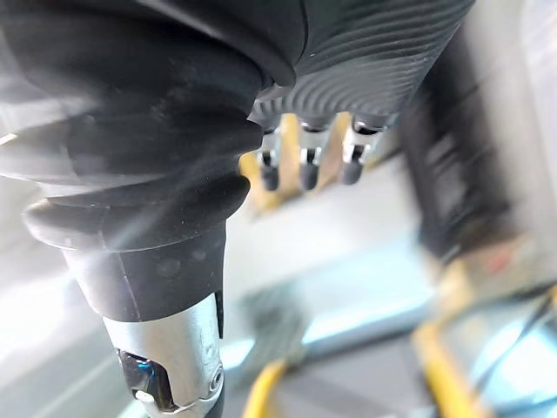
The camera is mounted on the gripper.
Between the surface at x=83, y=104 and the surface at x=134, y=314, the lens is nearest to the surface at x=83, y=104.
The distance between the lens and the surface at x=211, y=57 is 49mm.
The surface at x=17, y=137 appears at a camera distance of 47mm.
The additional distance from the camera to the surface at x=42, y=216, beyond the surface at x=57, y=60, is 21mm.
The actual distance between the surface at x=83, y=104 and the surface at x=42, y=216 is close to 32mm.
